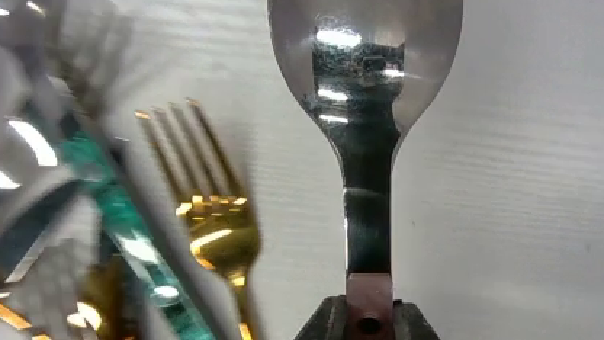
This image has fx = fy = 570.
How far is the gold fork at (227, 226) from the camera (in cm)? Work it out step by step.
Physical span ≈ 2.4 cm
Edge pixels: (190, 242), (255, 216)
Apparent span = √((255 - 190)² + (242 - 216)²) = 70 px
Depth = focal length · physical span / apparent span = 570 · 2.4 / 70 = 19.5 cm
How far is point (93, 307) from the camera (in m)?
0.194
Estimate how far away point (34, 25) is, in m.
0.180
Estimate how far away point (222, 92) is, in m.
0.184
